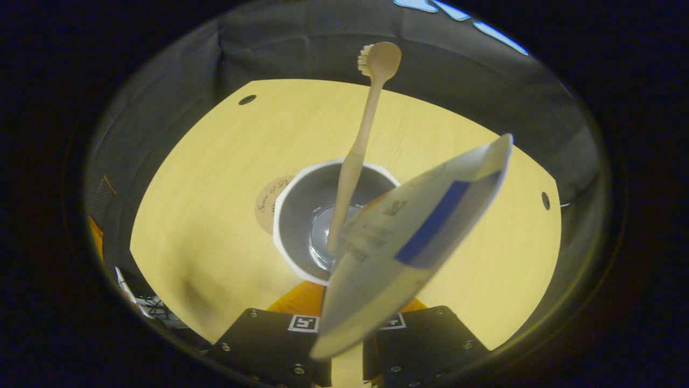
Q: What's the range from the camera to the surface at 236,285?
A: approximately 18.0 cm
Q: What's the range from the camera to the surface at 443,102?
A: approximately 36.4 cm
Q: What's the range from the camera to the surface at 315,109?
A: approximately 30.8 cm
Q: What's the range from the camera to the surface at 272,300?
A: approximately 17.4 cm
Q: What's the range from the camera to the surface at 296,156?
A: approximately 25.9 cm
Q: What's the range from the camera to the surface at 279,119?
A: approximately 29.9 cm
